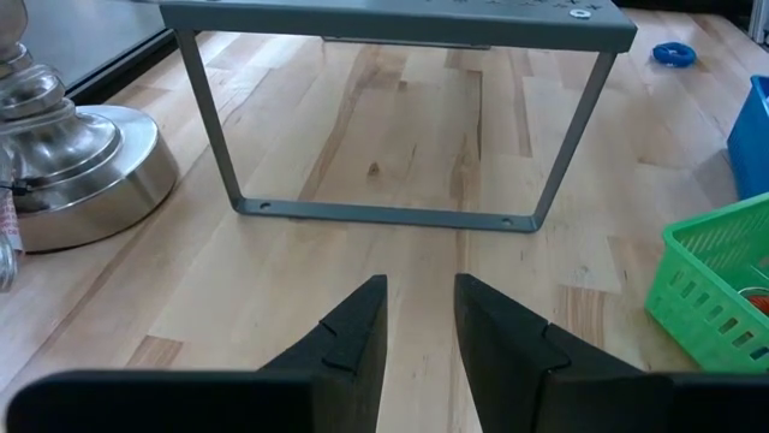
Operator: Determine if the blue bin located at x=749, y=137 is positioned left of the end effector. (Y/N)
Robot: N
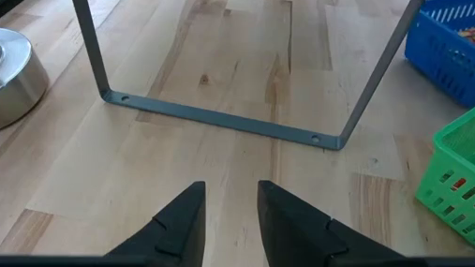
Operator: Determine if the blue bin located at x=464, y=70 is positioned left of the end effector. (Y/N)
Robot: N
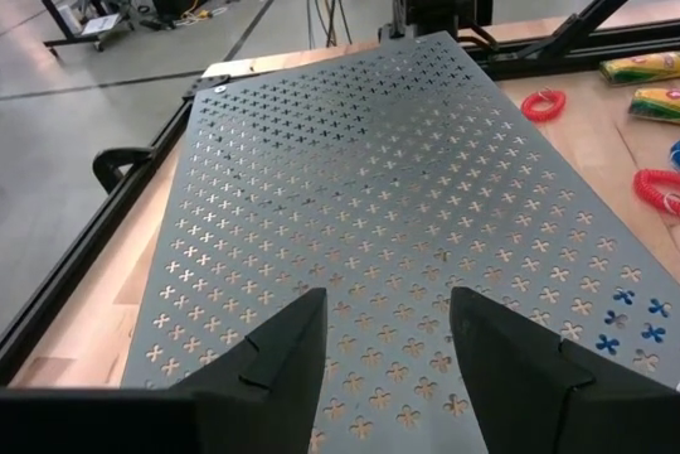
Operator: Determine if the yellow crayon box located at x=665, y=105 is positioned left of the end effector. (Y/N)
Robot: N
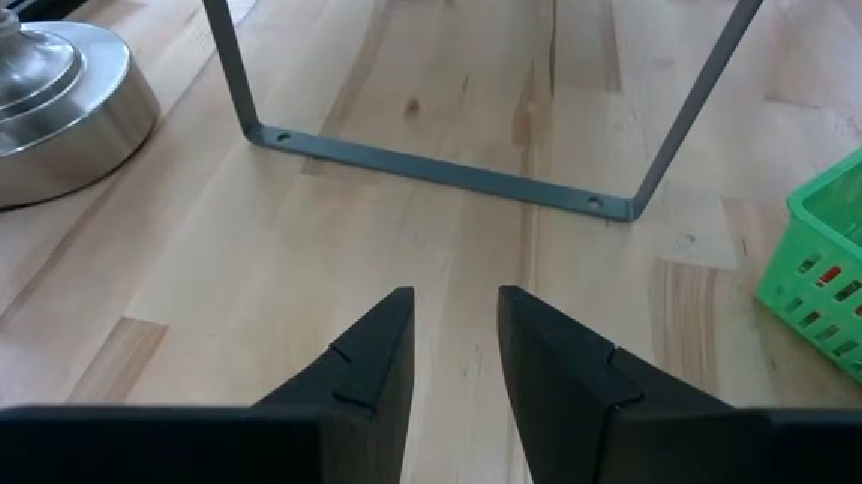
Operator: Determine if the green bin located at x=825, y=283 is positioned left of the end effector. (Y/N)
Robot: N
